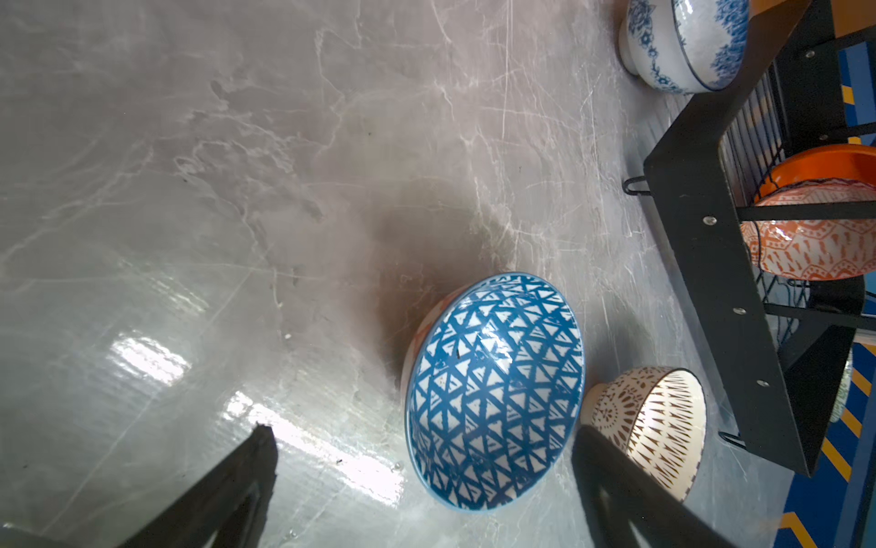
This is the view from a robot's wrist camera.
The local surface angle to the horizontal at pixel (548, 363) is 73 degrees.
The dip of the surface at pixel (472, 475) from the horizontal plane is 74 degrees.
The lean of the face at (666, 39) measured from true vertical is 15 degrees.
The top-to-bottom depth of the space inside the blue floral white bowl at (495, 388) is 46 mm.
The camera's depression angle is 61 degrees.
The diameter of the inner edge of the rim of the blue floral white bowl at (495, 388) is 108 mm.
